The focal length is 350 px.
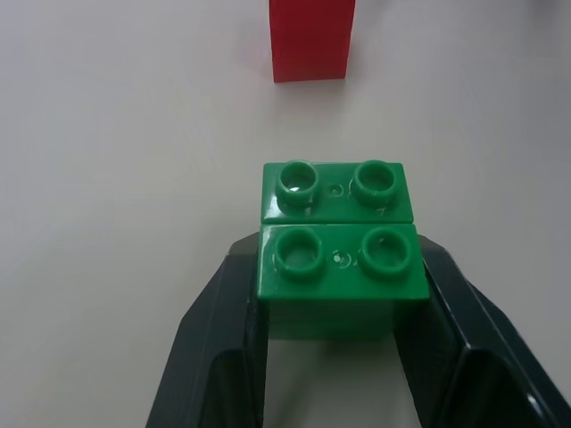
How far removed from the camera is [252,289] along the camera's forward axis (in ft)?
0.230

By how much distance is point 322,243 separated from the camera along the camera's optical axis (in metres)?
0.070

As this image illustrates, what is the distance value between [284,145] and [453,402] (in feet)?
0.306

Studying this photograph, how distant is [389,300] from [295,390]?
0.036 m

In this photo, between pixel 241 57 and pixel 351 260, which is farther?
pixel 241 57

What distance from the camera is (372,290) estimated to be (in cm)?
6.8

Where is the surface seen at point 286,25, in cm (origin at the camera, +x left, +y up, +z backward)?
(0.0, 7.0, -12.7)

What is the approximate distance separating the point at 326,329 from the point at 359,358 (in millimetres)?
12

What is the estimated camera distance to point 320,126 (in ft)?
0.434

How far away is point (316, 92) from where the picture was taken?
0.143m

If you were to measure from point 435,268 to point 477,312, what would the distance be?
0.013m

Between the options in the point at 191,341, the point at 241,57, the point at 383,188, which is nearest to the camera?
the point at 191,341

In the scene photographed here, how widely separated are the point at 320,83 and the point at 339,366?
110mm

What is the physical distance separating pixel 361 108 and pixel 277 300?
0.312ft

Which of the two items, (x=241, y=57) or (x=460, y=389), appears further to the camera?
(x=241, y=57)

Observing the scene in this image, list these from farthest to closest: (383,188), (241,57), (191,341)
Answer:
(241,57) → (383,188) → (191,341)

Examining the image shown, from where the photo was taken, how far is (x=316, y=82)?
0.147 metres

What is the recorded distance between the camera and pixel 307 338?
0.296 feet

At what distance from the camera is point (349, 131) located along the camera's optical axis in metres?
0.131

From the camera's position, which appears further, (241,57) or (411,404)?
(241,57)

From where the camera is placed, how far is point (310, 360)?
0.289ft

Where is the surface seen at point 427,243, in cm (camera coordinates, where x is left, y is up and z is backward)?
(-3.4, -0.7, -8.4)

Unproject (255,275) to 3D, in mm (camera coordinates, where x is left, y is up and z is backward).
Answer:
(6, -13, -75)
